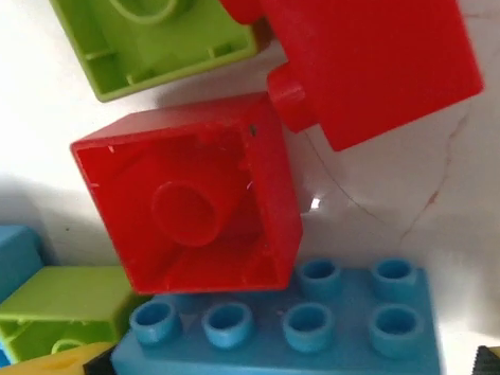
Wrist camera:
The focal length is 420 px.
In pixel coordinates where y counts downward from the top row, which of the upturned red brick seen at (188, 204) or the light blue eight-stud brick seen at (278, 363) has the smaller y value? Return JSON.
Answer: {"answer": "the upturned red brick"}
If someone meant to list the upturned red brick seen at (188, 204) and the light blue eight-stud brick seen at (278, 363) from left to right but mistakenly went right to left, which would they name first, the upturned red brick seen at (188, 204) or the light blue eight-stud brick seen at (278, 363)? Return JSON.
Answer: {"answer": "the light blue eight-stud brick"}
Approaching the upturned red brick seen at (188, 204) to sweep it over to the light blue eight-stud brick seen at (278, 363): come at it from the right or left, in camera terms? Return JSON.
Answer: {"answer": "left"}
